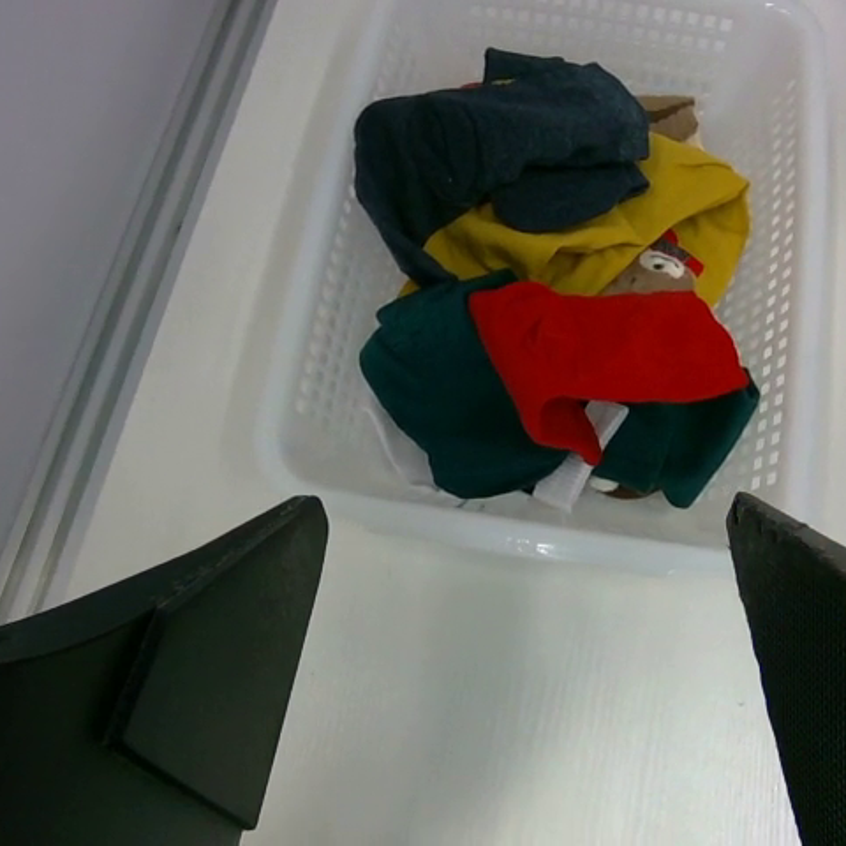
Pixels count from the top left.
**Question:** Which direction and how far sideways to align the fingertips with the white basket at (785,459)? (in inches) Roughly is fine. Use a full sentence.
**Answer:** The sideways correction needed to align the end effector with the white basket at (785,459) is 5 in right.

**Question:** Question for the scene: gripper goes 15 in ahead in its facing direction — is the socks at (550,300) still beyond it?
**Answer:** no

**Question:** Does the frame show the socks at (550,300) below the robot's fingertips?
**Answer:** No.

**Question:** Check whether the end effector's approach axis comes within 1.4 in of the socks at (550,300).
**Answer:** no

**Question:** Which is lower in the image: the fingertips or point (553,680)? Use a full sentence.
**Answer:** In the image, point (553,680) appears lower than the fingertips.

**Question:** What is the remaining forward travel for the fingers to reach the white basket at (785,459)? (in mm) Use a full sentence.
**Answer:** The forward offset of the white basket at (785,459) from the gripper's fingertips along the approach axis is 119 mm.

